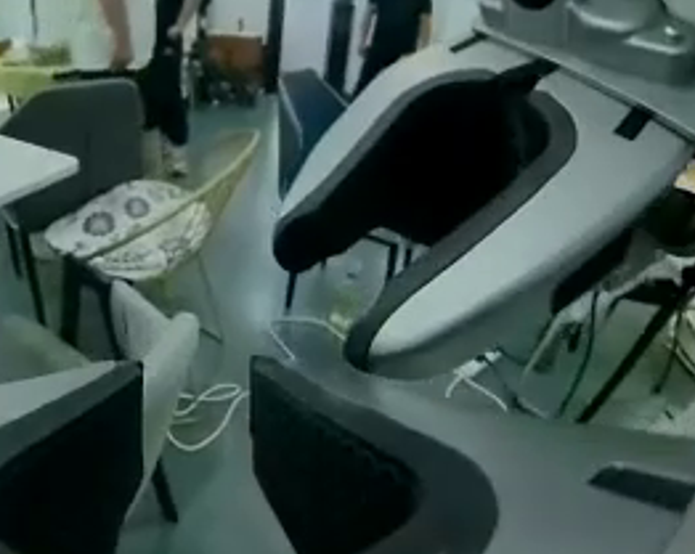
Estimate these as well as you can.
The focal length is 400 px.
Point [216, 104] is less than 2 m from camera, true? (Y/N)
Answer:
N
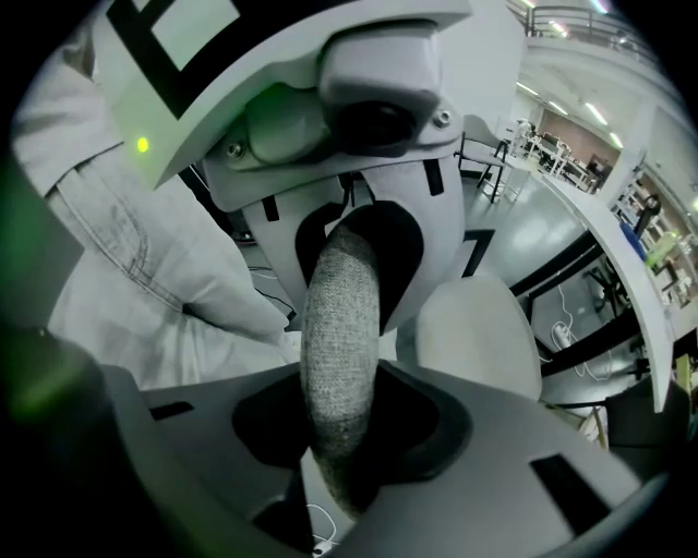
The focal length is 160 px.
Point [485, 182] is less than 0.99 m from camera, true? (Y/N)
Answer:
N
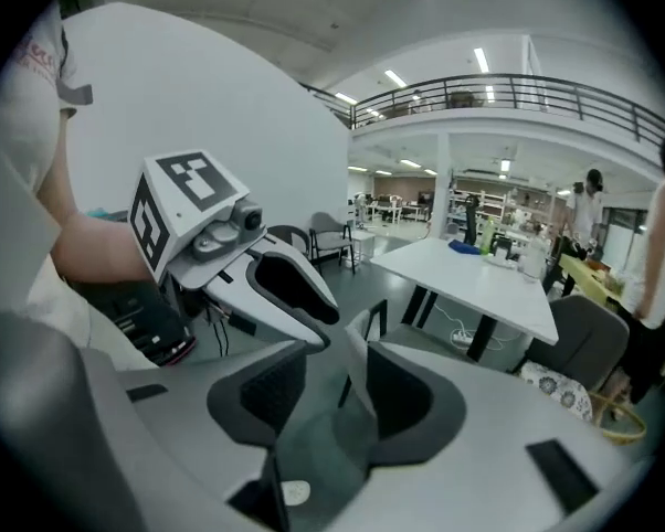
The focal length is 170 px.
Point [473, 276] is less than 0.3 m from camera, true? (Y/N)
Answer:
N
